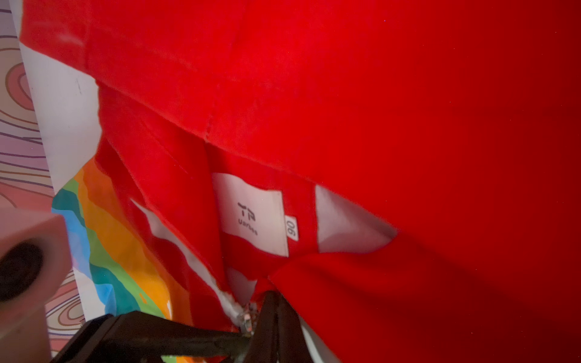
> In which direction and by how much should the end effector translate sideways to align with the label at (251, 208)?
1.7 cm to the left
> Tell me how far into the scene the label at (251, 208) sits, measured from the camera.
About 10.1 cm
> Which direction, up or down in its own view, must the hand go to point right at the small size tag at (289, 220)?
Up
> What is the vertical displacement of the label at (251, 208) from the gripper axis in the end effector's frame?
3.2 cm up
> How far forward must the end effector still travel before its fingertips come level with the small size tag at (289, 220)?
About 1.1 cm
